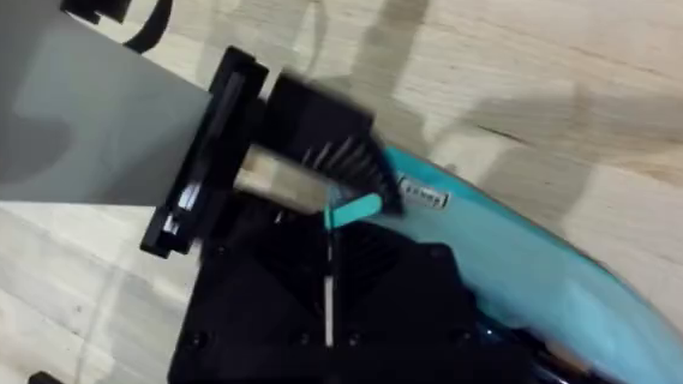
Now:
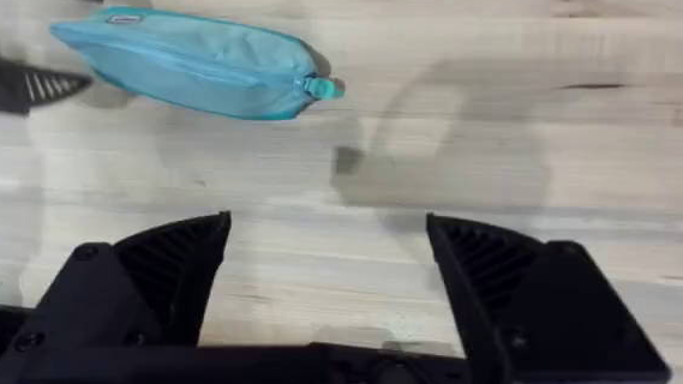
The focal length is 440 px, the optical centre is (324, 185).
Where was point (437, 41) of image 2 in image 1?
out of view
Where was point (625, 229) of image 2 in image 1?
out of view
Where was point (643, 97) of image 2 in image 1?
out of view
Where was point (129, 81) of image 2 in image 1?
hidden
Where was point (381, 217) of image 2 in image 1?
out of view
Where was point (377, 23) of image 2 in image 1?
out of view
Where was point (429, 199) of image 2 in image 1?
out of view
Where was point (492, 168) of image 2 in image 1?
out of view
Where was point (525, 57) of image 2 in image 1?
out of view
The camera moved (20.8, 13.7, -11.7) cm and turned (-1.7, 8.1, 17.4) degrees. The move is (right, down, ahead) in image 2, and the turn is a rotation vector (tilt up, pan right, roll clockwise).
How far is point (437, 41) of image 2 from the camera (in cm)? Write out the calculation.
In image 1: out of view, so can't triangulate
Estimated depth: about 40.6 cm
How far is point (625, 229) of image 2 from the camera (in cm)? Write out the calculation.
In image 1: out of view, so can't triangulate
Estimated depth: about 40.9 cm
